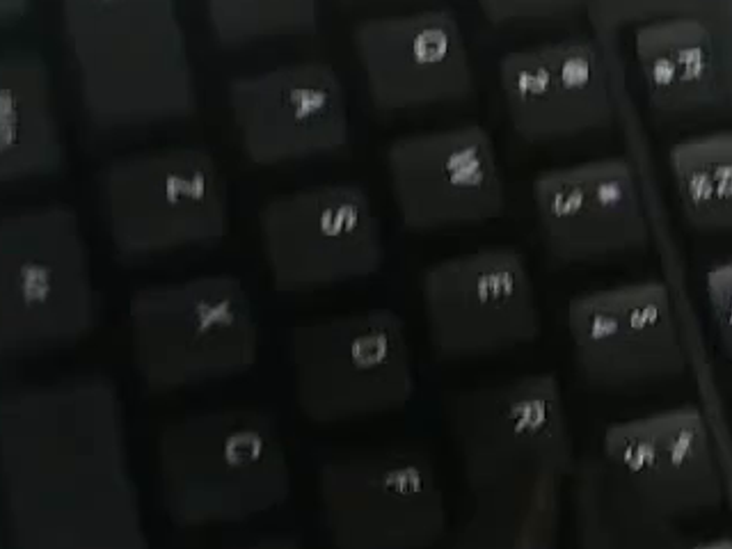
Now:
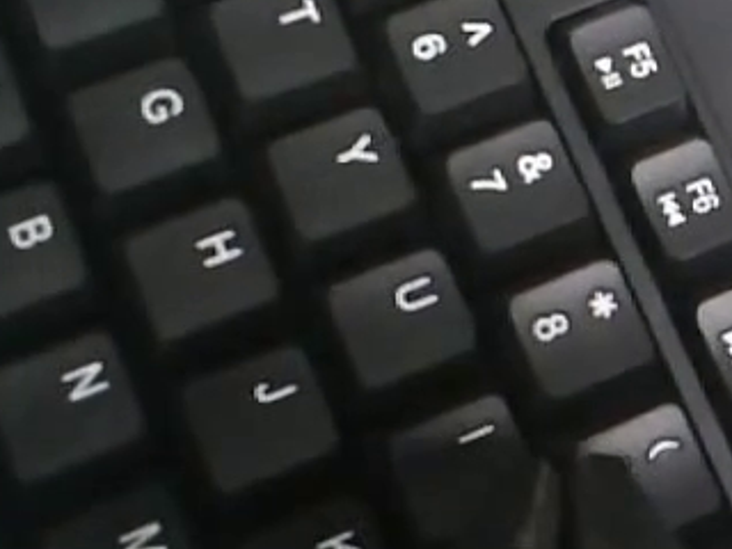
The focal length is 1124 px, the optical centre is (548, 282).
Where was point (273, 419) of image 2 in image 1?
out of view
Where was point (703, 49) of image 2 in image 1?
out of view
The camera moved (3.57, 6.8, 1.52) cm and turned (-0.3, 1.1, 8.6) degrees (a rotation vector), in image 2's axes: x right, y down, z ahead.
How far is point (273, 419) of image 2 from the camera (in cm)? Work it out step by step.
Match in image 1: out of view, so can't triangulate
Depth by eye ≈ 12.9 cm
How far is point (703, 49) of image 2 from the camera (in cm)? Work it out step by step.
Match in image 1: out of view, so can't triangulate
Depth by eye ≈ 14.6 cm
